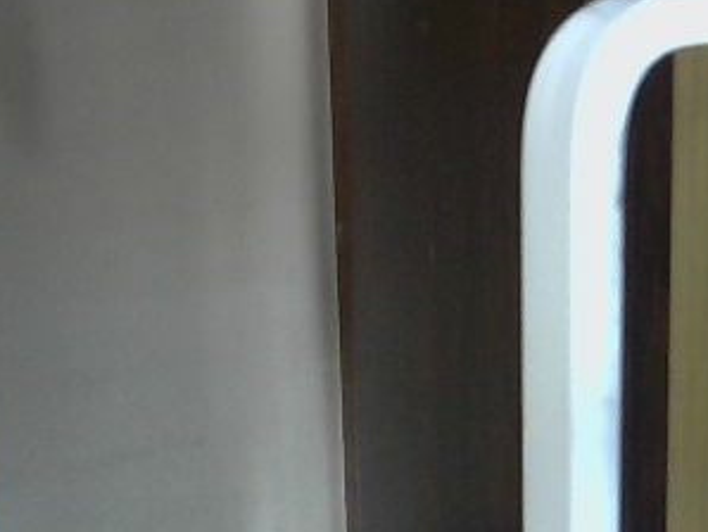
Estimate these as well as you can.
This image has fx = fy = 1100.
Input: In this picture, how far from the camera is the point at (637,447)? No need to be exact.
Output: 17 cm
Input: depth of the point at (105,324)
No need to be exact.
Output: 28 cm
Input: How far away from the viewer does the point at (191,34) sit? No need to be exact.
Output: 27 cm
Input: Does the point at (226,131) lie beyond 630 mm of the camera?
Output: no
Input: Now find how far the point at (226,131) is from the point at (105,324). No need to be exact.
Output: 6 cm
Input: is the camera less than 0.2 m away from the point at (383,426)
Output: no
